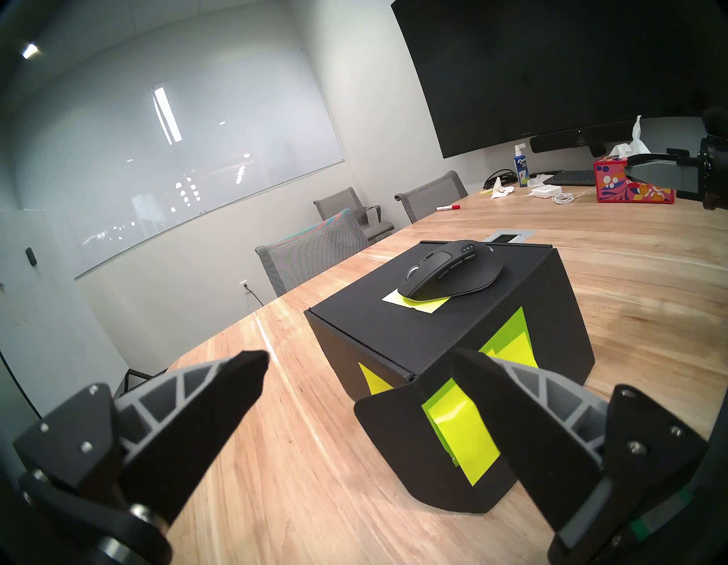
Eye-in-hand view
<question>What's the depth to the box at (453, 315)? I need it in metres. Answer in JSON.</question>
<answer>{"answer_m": 0.23}</answer>
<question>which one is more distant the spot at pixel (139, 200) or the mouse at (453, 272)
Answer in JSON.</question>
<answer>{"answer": "spot at pixel (139, 200)"}</answer>
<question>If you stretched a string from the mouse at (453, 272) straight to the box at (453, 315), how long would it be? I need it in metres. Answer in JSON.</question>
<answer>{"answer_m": 0.05}</answer>
